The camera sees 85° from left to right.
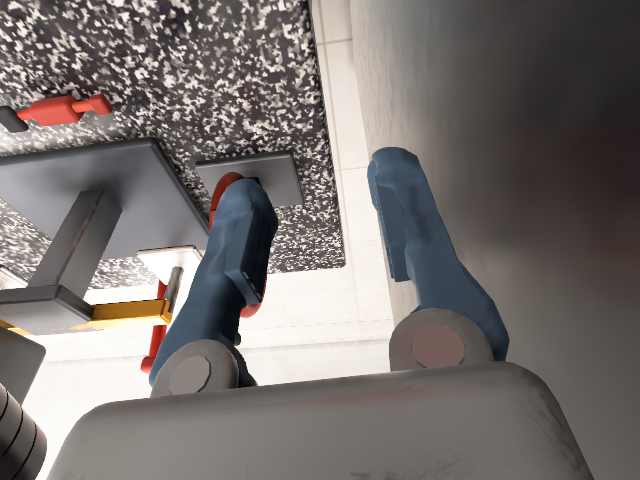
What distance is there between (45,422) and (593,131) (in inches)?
186.15

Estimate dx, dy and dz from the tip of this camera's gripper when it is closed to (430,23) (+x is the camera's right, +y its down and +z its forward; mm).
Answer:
(66, -113, 86)

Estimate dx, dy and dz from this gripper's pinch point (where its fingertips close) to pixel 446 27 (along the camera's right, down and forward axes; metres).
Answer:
(0.065, -0.092, 0.057)

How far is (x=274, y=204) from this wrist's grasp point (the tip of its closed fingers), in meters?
0.427

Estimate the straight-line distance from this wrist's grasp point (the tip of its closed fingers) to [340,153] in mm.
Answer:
1571

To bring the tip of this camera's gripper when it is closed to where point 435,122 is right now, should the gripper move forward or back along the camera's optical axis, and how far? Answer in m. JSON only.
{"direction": "forward", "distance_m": 0.096}

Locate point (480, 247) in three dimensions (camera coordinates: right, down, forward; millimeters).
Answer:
(74, 3, 161)

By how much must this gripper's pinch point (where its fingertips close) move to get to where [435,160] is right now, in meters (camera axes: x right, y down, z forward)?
(0.076, -0.035, 0.106)

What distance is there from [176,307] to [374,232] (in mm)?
1789

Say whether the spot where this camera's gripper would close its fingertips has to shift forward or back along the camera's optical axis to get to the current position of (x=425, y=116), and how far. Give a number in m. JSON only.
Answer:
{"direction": "forward", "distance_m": 0.122}

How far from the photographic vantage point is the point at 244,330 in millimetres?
3257

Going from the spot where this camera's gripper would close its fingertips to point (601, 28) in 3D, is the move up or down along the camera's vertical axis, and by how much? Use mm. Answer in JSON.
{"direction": "up", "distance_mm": 29}

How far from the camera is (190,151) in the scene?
477mm

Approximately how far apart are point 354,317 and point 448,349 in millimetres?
3091

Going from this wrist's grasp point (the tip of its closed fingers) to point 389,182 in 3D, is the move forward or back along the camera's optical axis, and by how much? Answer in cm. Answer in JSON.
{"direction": "back", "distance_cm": 2.1}

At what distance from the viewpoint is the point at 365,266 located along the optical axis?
2418 mm

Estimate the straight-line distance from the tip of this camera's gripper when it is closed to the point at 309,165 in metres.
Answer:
0.389

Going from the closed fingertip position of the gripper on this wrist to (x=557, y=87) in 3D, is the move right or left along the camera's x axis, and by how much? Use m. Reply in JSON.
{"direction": "right", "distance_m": 0.063}

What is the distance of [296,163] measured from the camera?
0.497 m

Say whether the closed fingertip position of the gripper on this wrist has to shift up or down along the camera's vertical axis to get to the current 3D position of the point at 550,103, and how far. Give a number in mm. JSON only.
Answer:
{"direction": "up", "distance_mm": 21}
